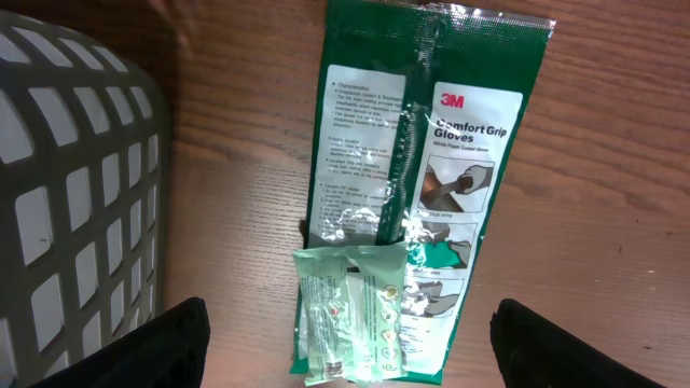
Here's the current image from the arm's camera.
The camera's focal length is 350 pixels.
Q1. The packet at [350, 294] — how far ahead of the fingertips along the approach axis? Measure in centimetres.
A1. 12.6 centimetres.

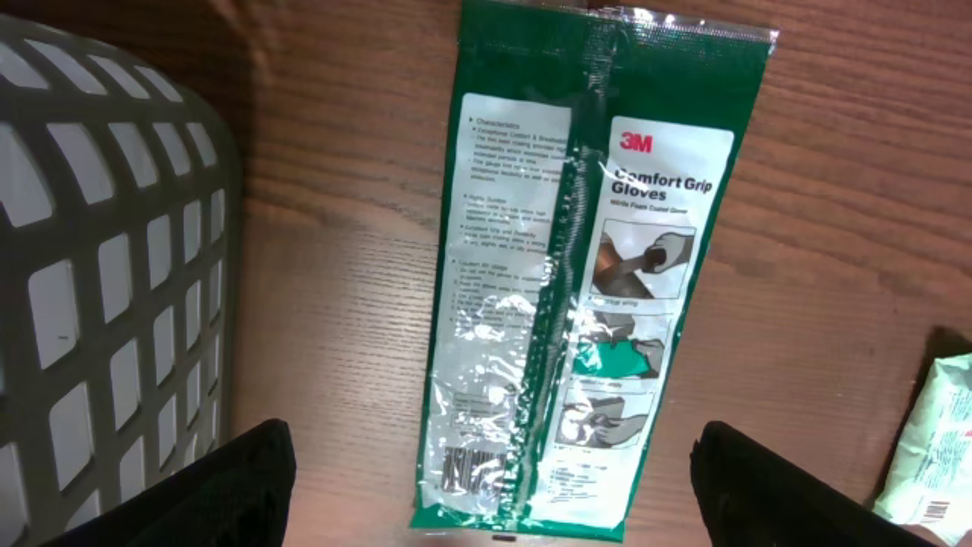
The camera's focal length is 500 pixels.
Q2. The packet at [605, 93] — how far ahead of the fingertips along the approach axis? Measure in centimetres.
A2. 16.8 centimetres.

